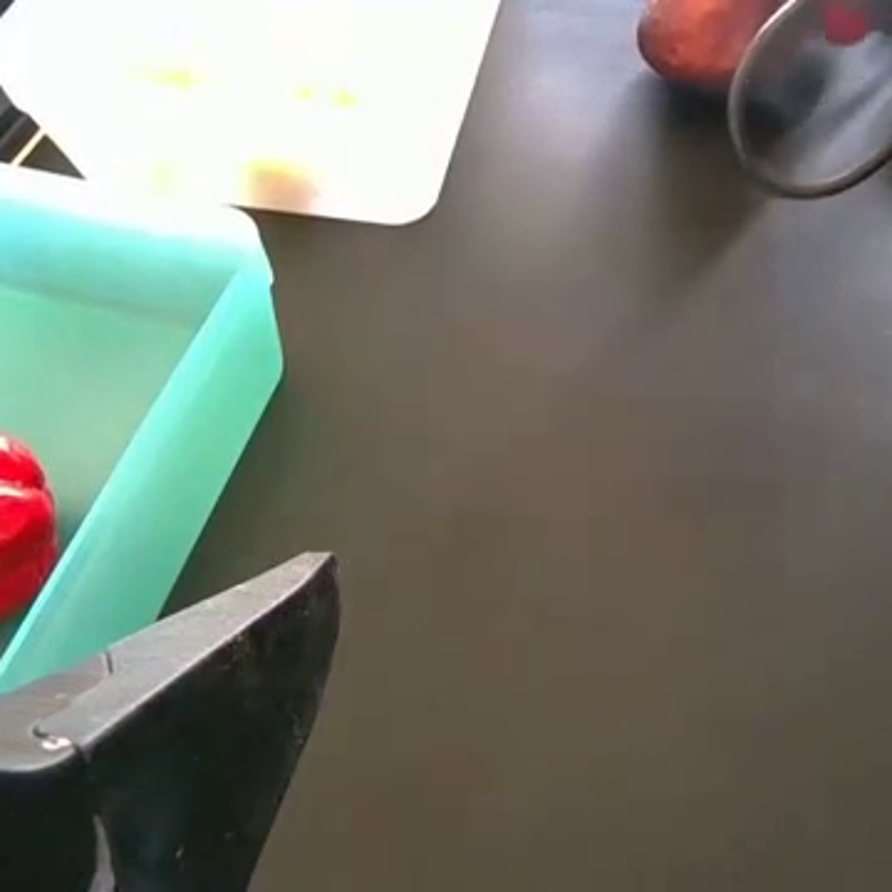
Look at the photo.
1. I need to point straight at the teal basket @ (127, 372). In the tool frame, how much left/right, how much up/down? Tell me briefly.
Move 181 mm left and 23 mm down.
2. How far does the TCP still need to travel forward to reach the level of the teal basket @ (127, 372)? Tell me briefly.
It's 212 mm.
